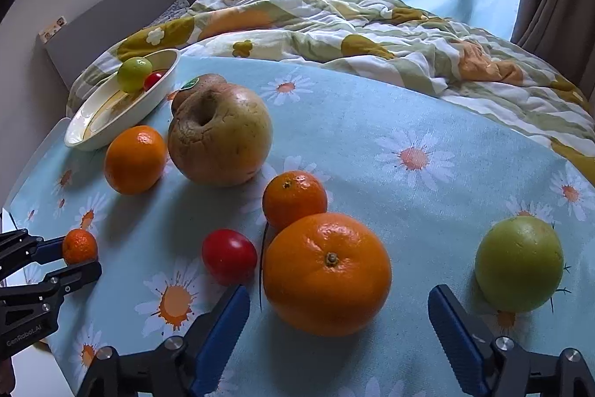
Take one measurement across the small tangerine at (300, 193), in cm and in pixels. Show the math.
Actual size ~ 3.6 cm
Opposite edges: (263, 210), (322, 184)
Apparent size = sqrt((322 - 263)**2 + (210 - 184)**2) = 64 px
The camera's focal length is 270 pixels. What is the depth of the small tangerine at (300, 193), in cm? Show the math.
Distance = focal length * actual size / apparent size = 270 * 3.6 / 64 = 15.2 cm
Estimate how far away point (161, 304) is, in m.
0.138
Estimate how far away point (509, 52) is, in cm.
69.3
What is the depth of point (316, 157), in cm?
19.2
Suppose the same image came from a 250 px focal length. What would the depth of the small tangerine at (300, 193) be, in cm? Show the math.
Distance = focal length * actual size / apparent size = 250 * 3.6 / 64 = 14.1 cm
